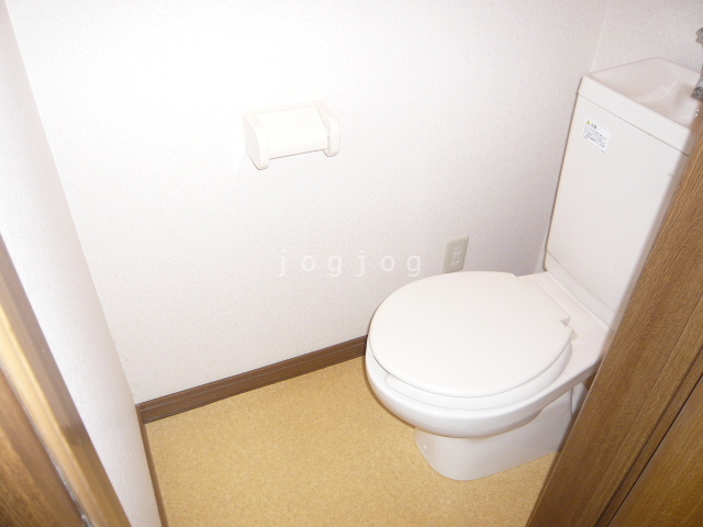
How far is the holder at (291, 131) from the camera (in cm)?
107.5
